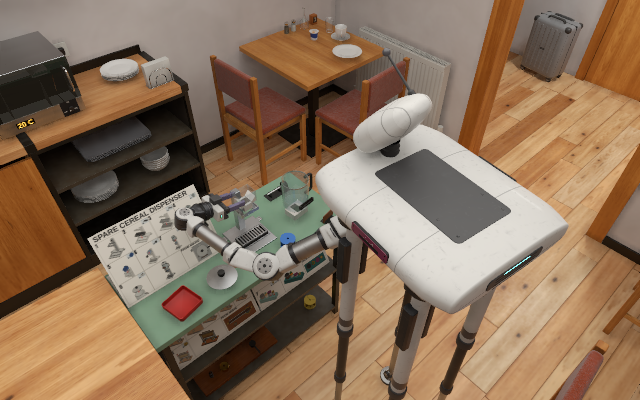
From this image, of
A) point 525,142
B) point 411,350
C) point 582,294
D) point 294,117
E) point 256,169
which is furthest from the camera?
point 525,142

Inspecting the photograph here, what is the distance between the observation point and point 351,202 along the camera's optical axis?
1124 mm

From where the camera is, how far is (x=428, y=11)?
3.097 metres

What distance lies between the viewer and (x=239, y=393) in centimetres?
224.3

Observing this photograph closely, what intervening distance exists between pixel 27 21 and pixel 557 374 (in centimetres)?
321.1

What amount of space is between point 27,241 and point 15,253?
83mm

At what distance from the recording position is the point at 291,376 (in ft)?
7.559

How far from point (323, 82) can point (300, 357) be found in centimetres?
166.1

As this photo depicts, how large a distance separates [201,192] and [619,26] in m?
3.753

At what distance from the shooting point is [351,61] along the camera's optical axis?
3.097 m

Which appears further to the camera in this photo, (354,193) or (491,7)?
(491,7)

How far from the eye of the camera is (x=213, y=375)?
2191 millimetres

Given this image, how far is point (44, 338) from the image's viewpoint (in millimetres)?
1553

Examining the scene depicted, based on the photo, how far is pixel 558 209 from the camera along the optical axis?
315.1cm

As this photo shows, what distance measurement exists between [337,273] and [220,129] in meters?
2.496

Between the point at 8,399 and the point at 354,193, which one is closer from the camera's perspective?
the point at 354,193

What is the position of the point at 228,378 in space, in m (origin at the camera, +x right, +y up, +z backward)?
(-0.434, -0.846, -2.191)

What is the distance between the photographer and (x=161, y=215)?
1742 millimetres

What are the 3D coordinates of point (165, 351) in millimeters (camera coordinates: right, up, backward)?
(-558, -547, -1669)

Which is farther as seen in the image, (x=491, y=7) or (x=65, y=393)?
(x=491, y=7)

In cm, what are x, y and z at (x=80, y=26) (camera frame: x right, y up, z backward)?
(-130.8, 94.8, -252.4)

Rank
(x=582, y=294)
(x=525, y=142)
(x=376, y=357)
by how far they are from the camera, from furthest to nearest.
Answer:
(x=525, y=142), (x=582, y=294), (x=376, y=357)

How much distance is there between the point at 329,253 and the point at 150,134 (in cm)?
127.7
